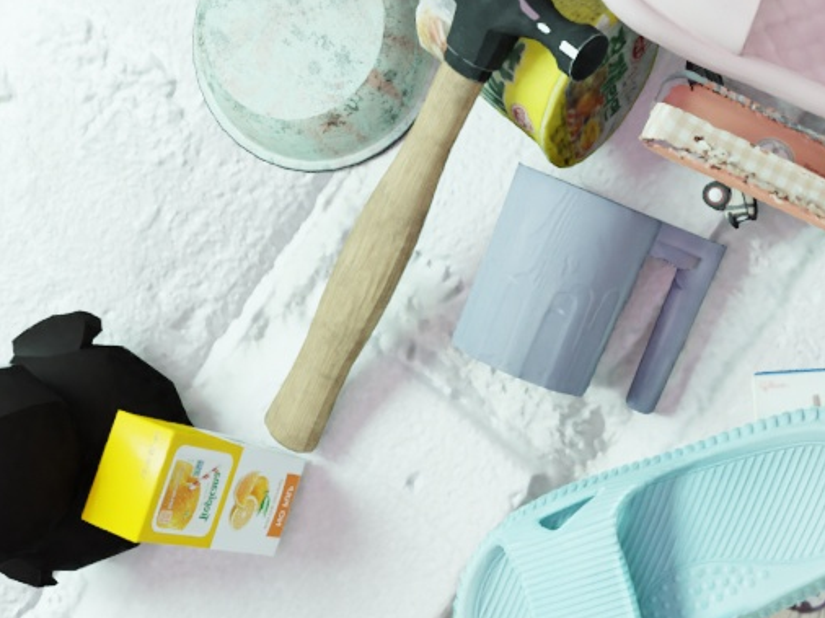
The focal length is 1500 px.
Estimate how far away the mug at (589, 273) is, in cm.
80.7
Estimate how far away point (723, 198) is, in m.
0.789
